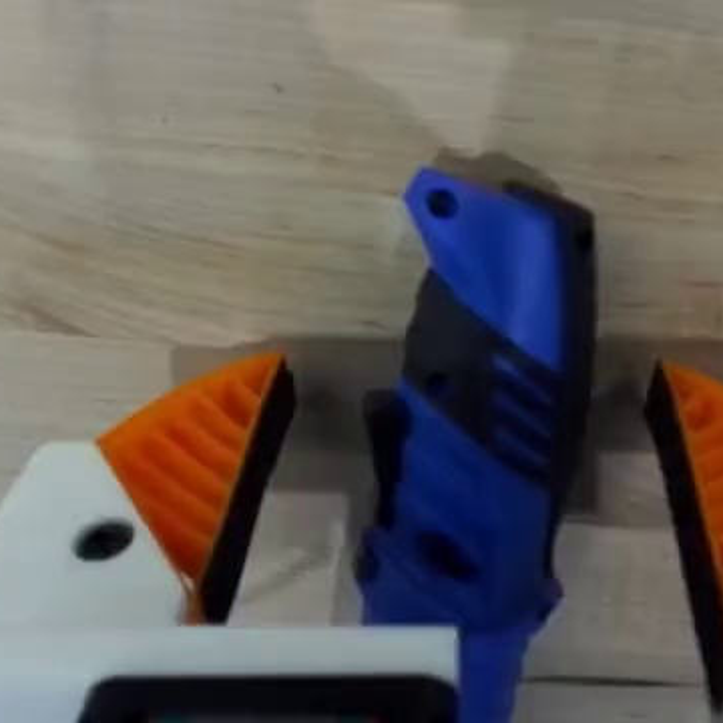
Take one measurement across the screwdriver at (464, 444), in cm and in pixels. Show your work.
Actual span ≈ 5.6 cm
Opposite edges: (373, 431), (576, 462)
Span in the image = √((576 − 373)² + (462 − 431)²) = 205 px
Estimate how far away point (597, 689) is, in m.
0.234
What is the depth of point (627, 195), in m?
0.193
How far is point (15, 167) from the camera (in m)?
0.191
